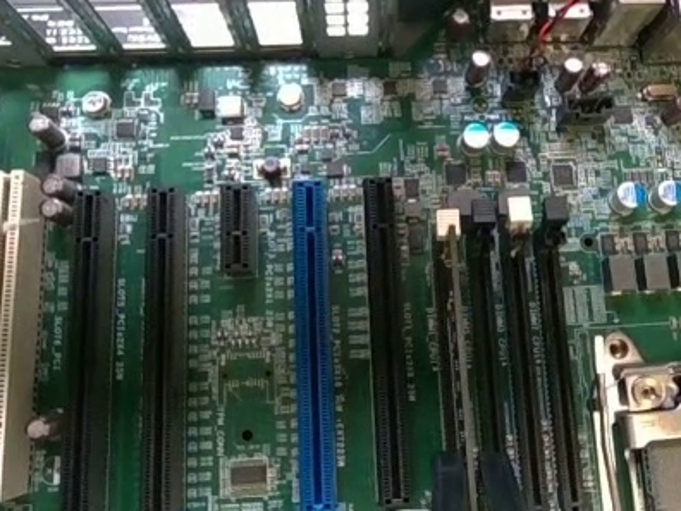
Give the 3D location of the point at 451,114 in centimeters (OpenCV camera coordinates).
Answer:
(3.5, -4.4, 20.7)

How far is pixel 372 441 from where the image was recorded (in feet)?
0.63

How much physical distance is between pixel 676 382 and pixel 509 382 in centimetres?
4.9

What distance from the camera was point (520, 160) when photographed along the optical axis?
0.667 feet

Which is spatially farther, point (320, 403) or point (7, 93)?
point (7, 93)

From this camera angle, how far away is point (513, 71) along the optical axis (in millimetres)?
194

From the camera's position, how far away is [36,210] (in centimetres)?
19.7

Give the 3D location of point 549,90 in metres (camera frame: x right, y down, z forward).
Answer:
(0.066, -0.052, 0.207)

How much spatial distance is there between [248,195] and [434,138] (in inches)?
2.31

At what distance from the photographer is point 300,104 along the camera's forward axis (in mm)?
209

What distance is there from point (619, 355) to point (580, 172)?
0.06m

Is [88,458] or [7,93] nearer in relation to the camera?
[88,458]

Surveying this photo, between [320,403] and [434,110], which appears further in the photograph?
[434,110]

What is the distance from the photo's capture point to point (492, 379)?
189 mm

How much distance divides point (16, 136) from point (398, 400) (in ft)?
0.45

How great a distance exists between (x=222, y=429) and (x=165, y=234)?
5.7cm

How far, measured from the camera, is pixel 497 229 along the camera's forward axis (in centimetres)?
19.5

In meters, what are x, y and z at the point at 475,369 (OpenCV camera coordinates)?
(0.038, 0.032, 0.191)

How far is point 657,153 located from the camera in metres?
0.20

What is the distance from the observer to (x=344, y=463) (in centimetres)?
19.0

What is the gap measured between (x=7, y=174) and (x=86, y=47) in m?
0.04
